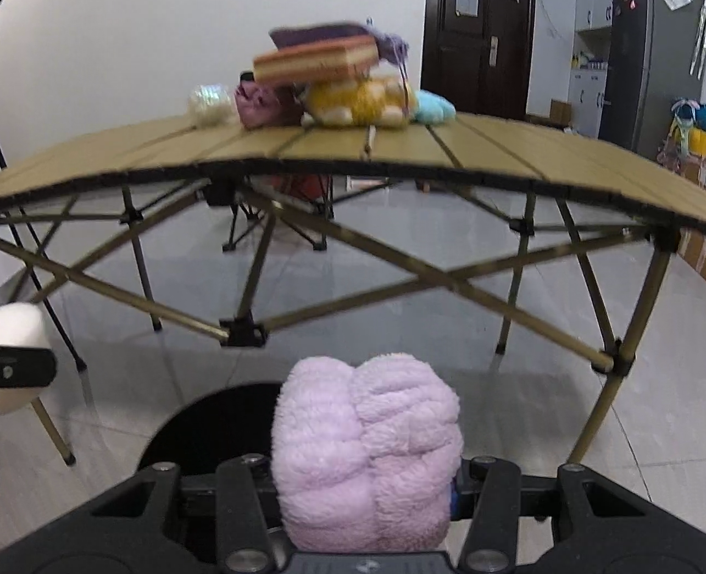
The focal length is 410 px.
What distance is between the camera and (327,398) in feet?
0.329

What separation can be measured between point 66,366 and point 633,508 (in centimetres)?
104.9

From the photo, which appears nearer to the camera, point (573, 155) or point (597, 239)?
point (597, 239)

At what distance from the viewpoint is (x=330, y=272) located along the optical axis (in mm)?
1172

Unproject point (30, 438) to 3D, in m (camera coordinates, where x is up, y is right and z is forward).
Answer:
(-0.272, -0.660, 0.590)

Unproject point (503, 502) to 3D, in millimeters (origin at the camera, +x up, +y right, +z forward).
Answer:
(-42, 30, 69)

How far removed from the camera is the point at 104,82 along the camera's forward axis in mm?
1696

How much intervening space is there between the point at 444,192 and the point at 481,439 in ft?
5.021

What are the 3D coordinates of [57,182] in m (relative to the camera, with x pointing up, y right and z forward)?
(0.096, -0.242, 0.265)

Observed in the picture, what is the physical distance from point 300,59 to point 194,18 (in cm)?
182.6

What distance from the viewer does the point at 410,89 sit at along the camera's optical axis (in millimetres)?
356

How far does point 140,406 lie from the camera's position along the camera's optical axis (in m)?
0.697

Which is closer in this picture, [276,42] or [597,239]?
[597,239]

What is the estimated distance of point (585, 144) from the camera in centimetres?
50.8

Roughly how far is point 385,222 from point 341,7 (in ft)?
3.453

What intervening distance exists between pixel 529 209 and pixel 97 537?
0.755 metres

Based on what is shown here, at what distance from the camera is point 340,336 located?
90.5 centimetres

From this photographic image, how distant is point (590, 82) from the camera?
2.977m

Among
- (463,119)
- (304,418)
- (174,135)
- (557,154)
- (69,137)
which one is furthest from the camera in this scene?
(69,137)

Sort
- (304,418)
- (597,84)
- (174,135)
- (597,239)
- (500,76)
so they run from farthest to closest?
(500,76)
(597,84)
(174,135)
(597,239)
(304,418)

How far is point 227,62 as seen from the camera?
1.676 meters

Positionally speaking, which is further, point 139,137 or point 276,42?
point 139,137

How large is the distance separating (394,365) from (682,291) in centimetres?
165.5
